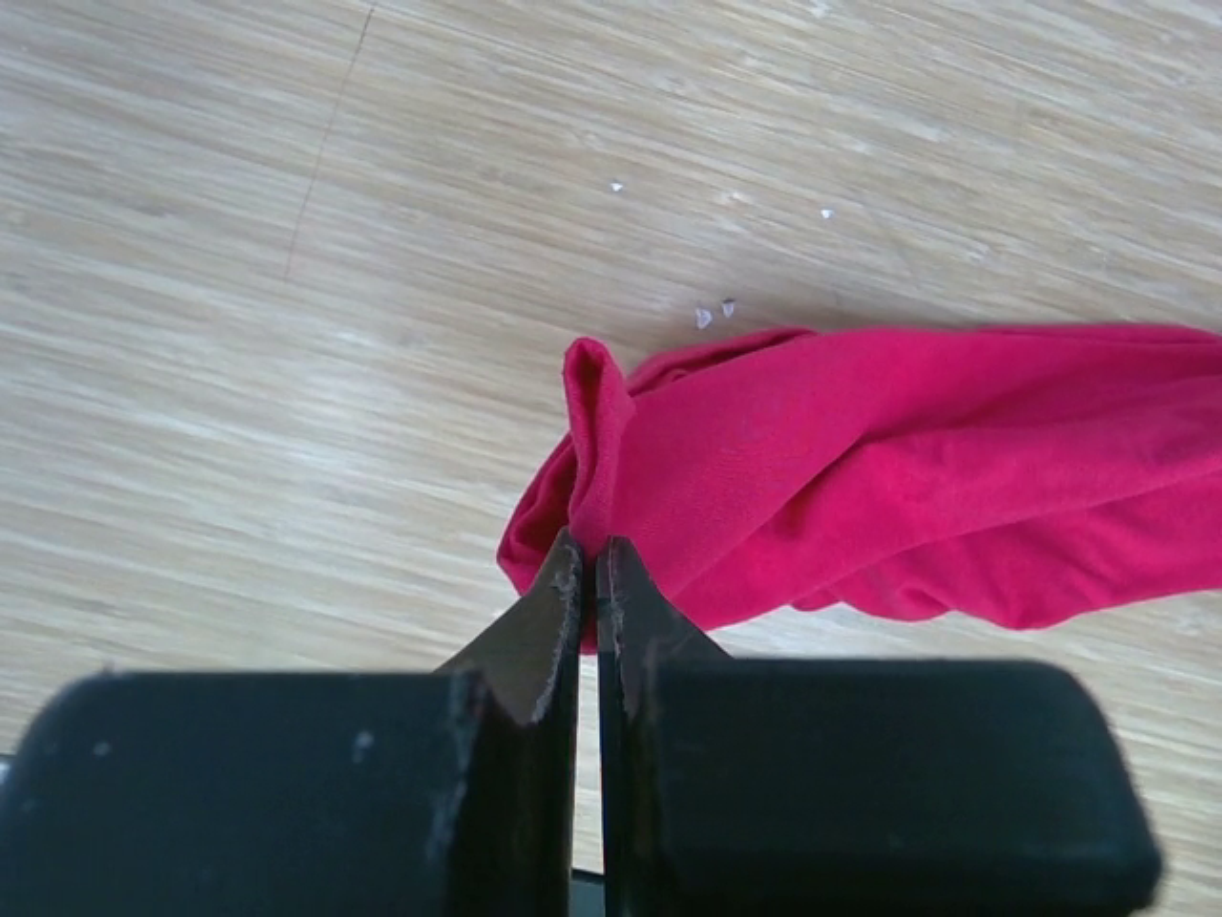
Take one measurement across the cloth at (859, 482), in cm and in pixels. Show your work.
Real size ~ 11.4 cm
Edges: (858, 330), (861, 609)
Size in the image = sqrt((861 - 858)**2 + (609 - 330)**2) = 279 px
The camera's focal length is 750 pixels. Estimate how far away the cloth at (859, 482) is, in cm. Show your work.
Distance from the camera = focal length * real size / size in the image = 750 * 11.4 / 279 = 30.6 cm
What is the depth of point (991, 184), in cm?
28.9
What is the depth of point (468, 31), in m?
0.27
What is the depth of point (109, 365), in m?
0.29
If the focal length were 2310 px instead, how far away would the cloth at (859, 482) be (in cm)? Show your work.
Distance from the camera = focal length * real size / size in the image = 2310 * 11.4 / 279 = 94.4 cm
